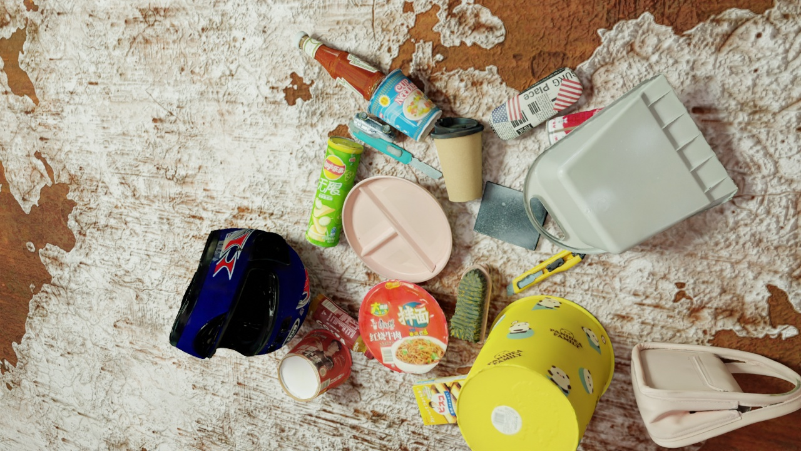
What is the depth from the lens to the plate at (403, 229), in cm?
109.6
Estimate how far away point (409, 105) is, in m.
0.987
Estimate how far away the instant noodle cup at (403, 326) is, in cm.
113.6
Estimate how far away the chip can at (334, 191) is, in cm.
114.6
